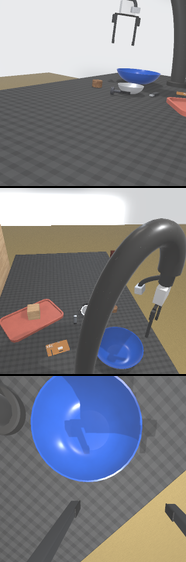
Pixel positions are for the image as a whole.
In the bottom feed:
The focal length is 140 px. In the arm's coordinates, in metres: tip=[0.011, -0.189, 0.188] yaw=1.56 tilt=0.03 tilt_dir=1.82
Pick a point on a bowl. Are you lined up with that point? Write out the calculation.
Bowl: pixel (86, 426)
Spot straight below the gripper: (115, 473)
Error right in the image ≈ -0.061 m
Error up in the image ≈ 0.095 m
Image right, in the arm's axes = (cos(yaw), sin(yaw)) = (cos(1.56), sin(1.56)) = (0.011, 1.000)
Image up, in the arm's axes = (-sin(yaw), cos(yaw)) = (-1.000, 0.011)
Move = error right × image right + error up × image up = -0.061 × (0.011, 1.000) + 0.095 × (-1.000, 0.011) = (-0.096, -0.060) m
New position = tip + move = (0.011, -0.189) + (-0.096, -0.060) = (-0.085, -0.249) m
Distance to move = √((-0.096)² + (-0.060)²) = 0.113 m
Lined up (within 0.02 m)? 0.113 ≥ 0.02, so no
